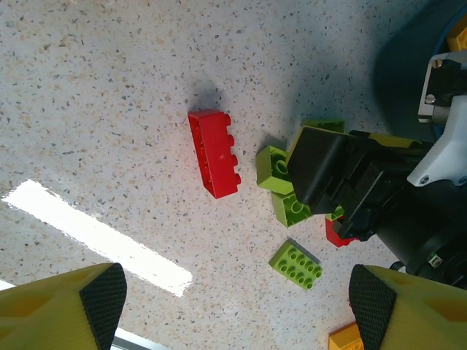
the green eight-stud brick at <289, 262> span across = 3.1cm.
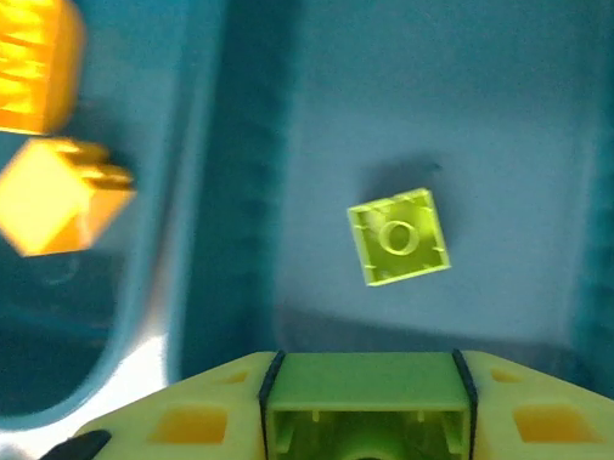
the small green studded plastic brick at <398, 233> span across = 3.3cm.
